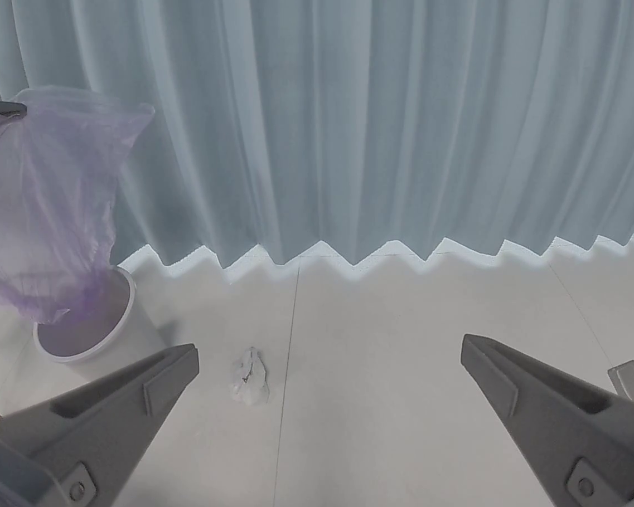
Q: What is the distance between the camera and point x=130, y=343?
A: 45.9cm
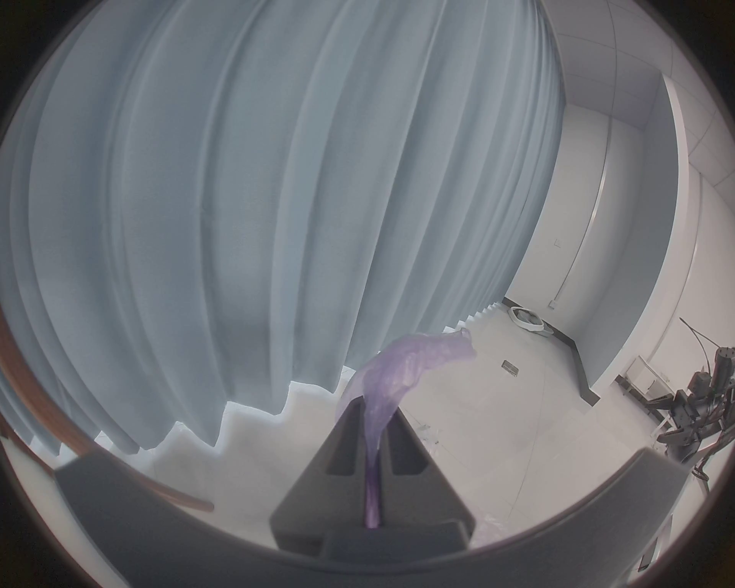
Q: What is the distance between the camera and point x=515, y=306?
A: 200.0cm
